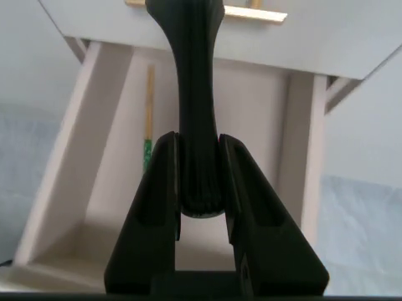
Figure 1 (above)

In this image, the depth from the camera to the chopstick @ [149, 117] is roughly 21.4 in.
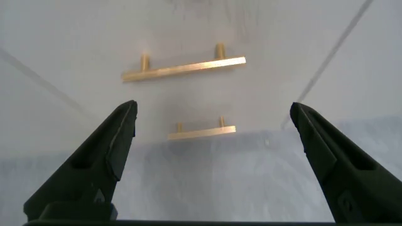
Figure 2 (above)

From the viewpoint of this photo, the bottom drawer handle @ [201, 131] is 18.6 in away.
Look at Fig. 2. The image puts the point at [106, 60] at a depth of 9.9 in.
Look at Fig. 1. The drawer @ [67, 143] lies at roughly 14.9 in from the camera.
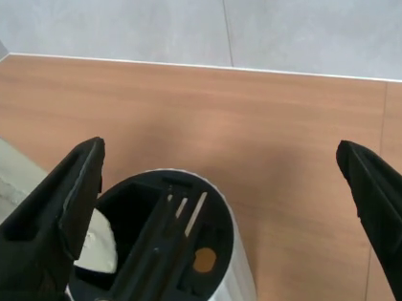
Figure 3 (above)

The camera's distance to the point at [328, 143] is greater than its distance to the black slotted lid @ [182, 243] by 12.1 in.
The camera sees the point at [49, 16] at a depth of 33.0 in.
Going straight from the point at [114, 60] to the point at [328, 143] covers 24.2 in.
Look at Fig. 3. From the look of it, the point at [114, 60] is 34.4 in from the camera.
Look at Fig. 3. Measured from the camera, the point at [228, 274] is 9.3 in away.
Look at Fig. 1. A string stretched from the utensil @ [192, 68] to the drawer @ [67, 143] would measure 11.9 in.
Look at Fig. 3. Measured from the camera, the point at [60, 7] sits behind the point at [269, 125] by 6.8 in.
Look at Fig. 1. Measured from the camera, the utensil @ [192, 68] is 5.6 in away.
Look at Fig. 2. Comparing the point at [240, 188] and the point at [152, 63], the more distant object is the point at [240, 188].
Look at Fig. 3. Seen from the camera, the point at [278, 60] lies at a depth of 26.3 in.
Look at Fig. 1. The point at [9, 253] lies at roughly 32.6 in from the camera.
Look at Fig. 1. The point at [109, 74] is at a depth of 18.4 in.
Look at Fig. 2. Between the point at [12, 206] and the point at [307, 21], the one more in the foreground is the point at [307, 21].
